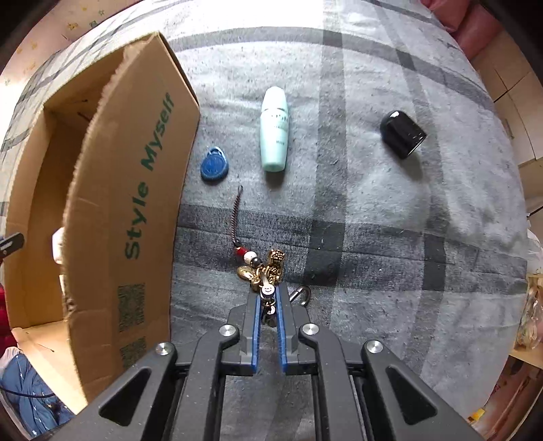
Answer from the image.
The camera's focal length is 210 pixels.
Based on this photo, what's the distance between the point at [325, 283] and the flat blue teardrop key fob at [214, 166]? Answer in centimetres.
roughly 13.7 centimetres
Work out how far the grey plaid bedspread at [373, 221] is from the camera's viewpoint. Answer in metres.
roughly 0.158 metres
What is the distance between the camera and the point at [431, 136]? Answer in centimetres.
roughly 15.9 centimetres
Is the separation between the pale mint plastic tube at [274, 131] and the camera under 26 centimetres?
yes
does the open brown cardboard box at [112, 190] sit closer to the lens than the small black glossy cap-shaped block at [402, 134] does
yes
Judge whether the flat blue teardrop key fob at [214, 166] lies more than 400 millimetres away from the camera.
no
